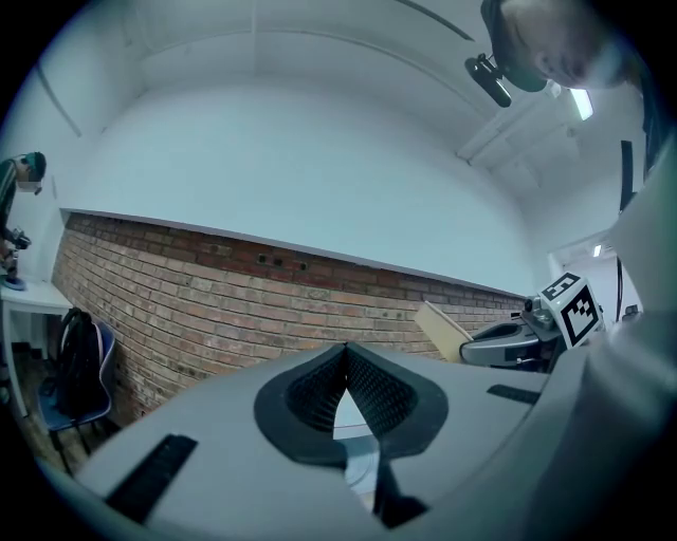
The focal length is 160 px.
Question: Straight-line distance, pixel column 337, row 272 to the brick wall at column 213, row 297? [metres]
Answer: around 0.598 m

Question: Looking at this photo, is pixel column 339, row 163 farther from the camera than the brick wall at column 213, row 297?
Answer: yes

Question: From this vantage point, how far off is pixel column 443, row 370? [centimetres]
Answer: around 6.5 cm

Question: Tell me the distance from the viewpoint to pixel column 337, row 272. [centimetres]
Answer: around 78.4 cm

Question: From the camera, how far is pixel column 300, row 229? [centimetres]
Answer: around 63.5 cm

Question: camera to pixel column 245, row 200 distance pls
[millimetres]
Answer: around 595 mm

